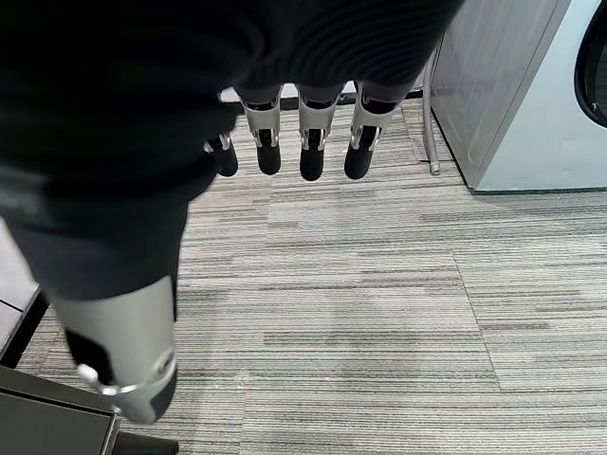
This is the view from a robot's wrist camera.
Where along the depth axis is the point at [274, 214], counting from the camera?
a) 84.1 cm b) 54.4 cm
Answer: a) 84.1 cm
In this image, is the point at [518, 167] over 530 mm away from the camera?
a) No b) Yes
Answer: b) Yes
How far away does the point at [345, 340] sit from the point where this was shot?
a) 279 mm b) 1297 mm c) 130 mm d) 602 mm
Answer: d) 602 mm
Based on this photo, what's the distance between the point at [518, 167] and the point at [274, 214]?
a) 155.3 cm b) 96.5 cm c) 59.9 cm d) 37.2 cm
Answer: c) 59.9 cm
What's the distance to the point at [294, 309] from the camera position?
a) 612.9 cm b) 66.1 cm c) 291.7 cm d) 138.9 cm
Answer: b) 66.1 cm
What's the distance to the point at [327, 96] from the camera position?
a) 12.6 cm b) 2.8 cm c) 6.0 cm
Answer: a) 12.6 cm
